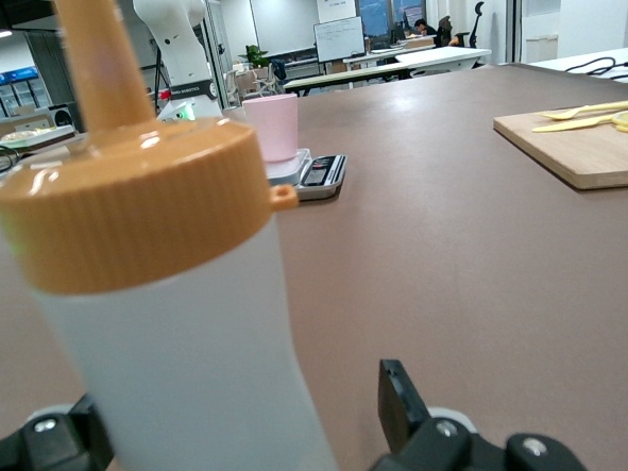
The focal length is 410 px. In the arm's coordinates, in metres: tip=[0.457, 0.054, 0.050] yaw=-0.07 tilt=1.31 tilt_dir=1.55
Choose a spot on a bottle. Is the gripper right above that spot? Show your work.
Bottle: pixel (142, 237)
Where the gripper would land: (290, 464)
Error right in the image: about 0.004 m
Error up in the image: about -0.072 m (measured parallel to the ground, though from here the point appears above the landing spot)
Image right, in the arm's axes = (cos(yaw), sin(yaw)) = (cos(-0.07), sin(-0.07)) = (0.998, -0.070)
Image up, in the arm's axes = (-sin(yaw), cos(yaw)) = (0.070, 0.998)
Move = error right * image right + error up * image up = 0.004 * (0.998, -0.070) + (-0.072) * (0.070, 0.998) = (-0.001, -0.072) m
Target = tip + move = (0.457, 0.054) + (-0.001, -0.072) = (0.456, -0.018) m
Length of the move = sqrt((-0.001)^2 + (-0.072)^2) = 0.072 m
Lined up (within 0.02 m)? 0.072 >= 0.02, so no
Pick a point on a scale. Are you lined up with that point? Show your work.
Scale: pixel (317, 178)
Where the gripper would land: (290, 464)
Error right in the image: about 0.042 m
Error up in the image: about 0.371 m
Image right, in the arm's axes = (cos(yaw), sin(yaw)) = (cos(-0.07), sin(-0.07)) = (0.998, -0.070)
Image up, in the arm's axes = (-sin(yaw), cos(yaw)) = (0.070, 0.998)
Move = error right * image right + error up * image up = 0.042 * (0.998, -0.070) + 0.371 * (0.070, 0.998) = (0.068, 0.367) m
Target = tip + move = (0.457, 0.054) + (0.068, 0.367) = (0.525, 0.421) m
Length of the move = sqrt(0.068^2 + 0.367^2) = 0.373 m
Lined up (within 0.02 m)? 0.373 >= 0.02, so no
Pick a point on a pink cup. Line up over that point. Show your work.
Pink cup: pixel (272, 115)
Where the gripper would land: (290, 464)
Error right in the image: about 0.000 m
Error up in the image: about 0.413 m
Image right, in the arm's axes = (cos(yaw), sin(yaw)) = (cos(-0.07), sin(-0.07)) = (0.998, -0.070)
Image up, in the arm's axes = (-sin(yaw), cos(yaw)) = (0.070, 0.998)
Move = error right * image right + error up * image up = 0.000 * (0.998, -0.070) + 0.413 * (0.070, 0.998) = (0.029, 0.412) m
Target = tip + move = (0.457, 0.054) + (0.029, 0.412) = (0.486, 0.466) m
Length of the move = sqrt(0.029^2 + 0.412^2) = 0.413 m
Already lined up (within 0.02 m)? 0.413 >= 0.02, so no
